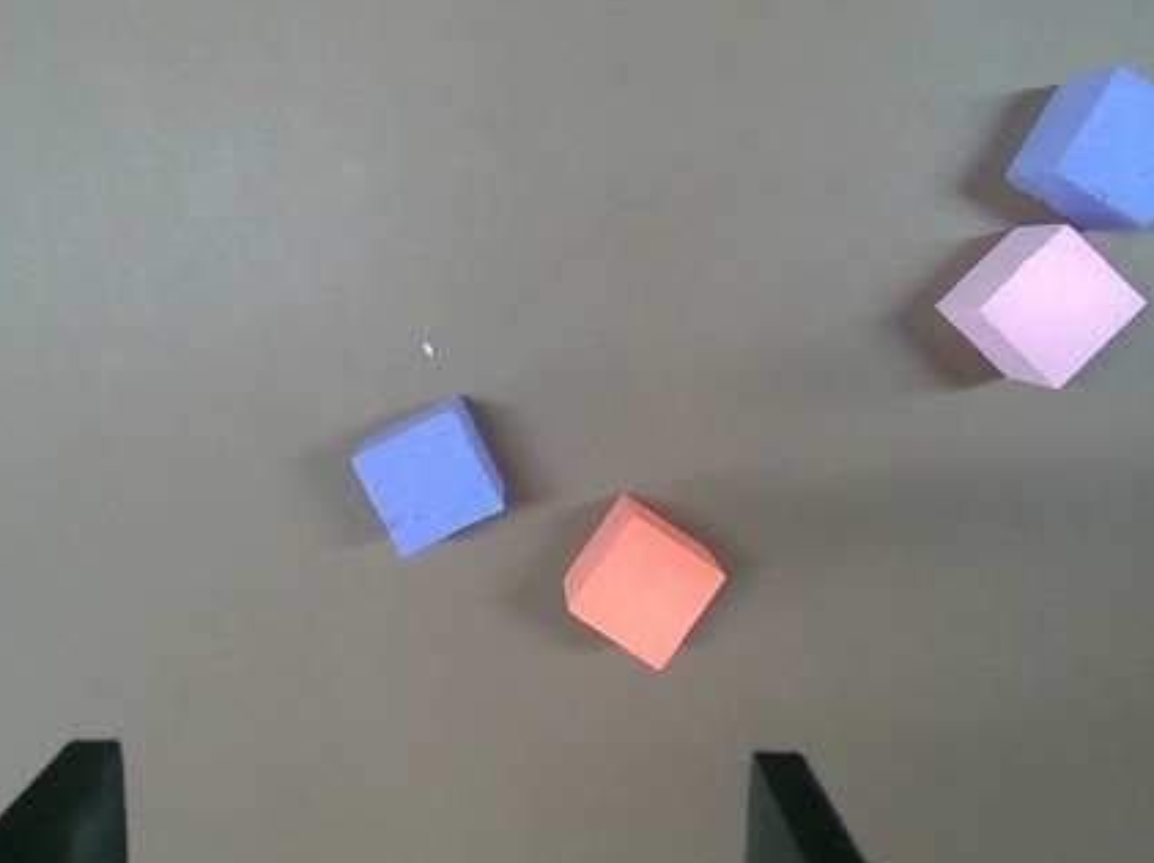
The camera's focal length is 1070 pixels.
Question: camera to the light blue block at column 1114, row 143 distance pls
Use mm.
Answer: about 530 mm

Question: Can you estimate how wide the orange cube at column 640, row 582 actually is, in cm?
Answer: about 7.1 cm

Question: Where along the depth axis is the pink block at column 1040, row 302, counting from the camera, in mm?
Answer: about 538 mm

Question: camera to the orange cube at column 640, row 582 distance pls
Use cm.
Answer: about 56.3 cm

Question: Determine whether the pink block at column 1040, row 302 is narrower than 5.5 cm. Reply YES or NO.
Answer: NO

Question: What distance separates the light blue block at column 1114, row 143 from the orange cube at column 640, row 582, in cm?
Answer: about 32.7 cm

